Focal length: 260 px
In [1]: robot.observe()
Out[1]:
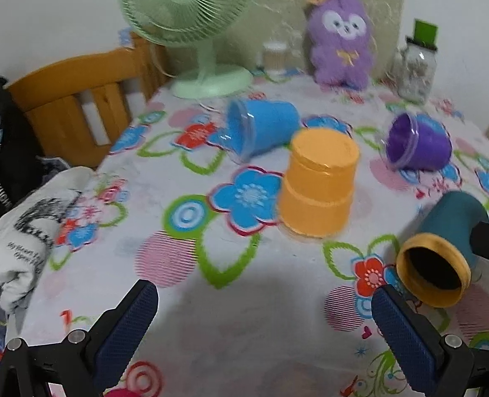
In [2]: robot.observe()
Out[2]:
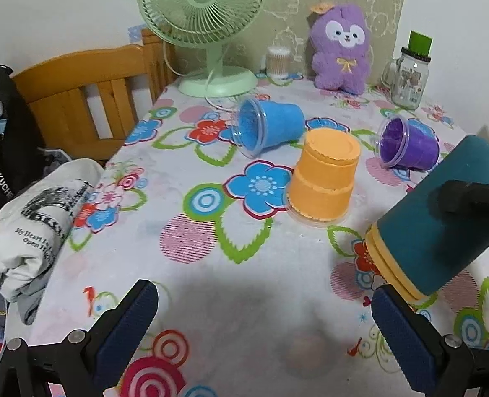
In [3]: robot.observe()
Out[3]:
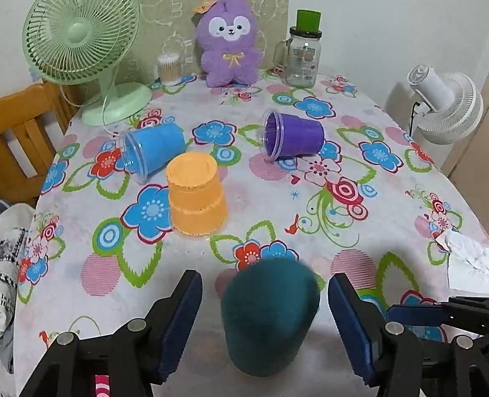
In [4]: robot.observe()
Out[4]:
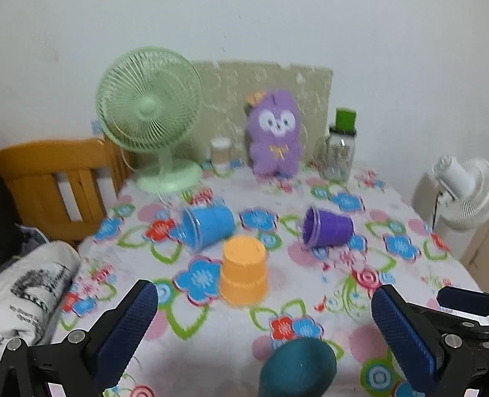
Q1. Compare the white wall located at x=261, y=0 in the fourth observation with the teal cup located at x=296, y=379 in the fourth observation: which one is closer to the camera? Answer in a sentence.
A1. The teal cup is in front.

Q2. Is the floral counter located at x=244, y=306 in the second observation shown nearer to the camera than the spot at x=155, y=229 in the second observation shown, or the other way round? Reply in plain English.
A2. The floral counter located at x=244, y=306 in the second observation shown, it seems.

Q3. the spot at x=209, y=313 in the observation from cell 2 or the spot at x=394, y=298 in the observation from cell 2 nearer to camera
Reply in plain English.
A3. The spot at x=394, y=298 in the observation from cell 2, it seems.

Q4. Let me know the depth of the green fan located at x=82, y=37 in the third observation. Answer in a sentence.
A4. It's roughly 12 inches from the lens.

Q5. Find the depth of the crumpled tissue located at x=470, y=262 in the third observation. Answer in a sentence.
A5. The camera is 10 inches from the crumpled tissue located at x=470, y=262 in the third observation.

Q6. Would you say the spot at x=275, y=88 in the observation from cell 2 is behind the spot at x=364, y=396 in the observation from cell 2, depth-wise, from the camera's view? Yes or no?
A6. Yes.

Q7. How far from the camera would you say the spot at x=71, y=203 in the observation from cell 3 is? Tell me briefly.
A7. Looks like 13 inches.

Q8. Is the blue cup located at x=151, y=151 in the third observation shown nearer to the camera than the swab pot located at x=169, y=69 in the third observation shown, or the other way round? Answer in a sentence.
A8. The blue cup is closest.

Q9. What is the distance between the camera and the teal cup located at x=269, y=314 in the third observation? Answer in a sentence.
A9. The camera is 5 inches from the teal cup located at x=269, y=314 in the third observation.

